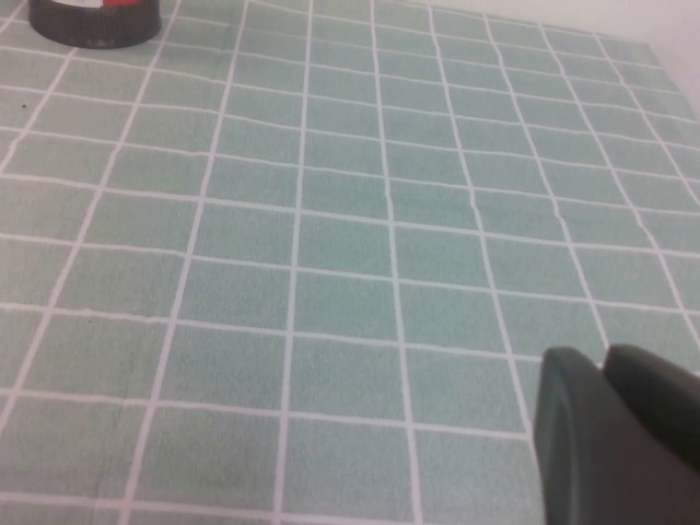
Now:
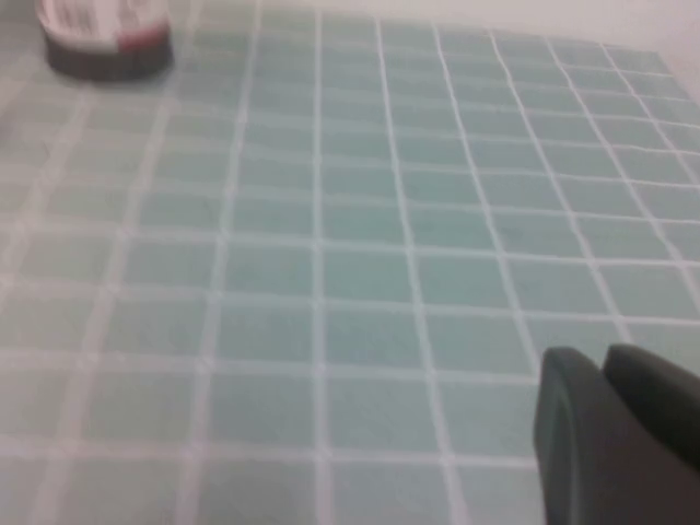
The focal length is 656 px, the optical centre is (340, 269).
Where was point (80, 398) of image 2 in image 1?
out of view
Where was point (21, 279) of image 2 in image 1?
out of view
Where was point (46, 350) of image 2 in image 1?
out of view
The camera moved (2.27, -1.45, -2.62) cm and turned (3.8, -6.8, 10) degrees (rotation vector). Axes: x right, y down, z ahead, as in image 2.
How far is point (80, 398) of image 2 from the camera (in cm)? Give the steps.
Match in image 1: out of view, so can't triangulate
Depth by eye ≈ 24.8 cm
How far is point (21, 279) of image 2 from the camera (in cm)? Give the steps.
Match in image 1: out of view, so can't triangulate
Depth by eye ≈ 28.8 cm
